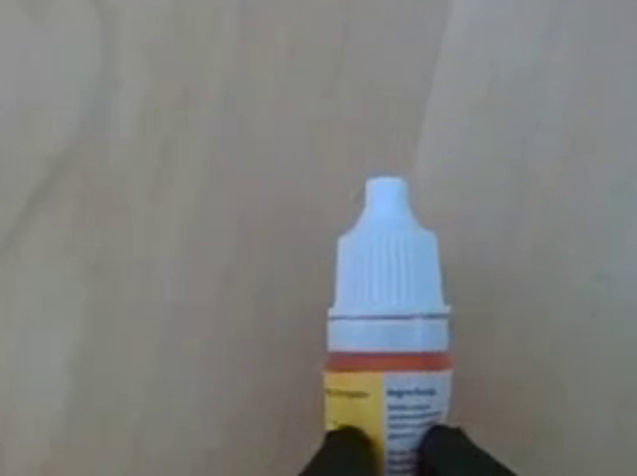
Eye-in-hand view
In a NumPy image array indexed as img[row, col] with row 0 at the top, is the row index of the bottle at [389, 369] larger than that of the white cap at [389, 279]? Answer in JSON.
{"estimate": "yes"}
If you swept your eyes down from the top edge of the picture, which of the white cap at [389, 279] or the bottle at [389, 369] would you come to first? Answer in JSON.
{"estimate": "the white cap"}
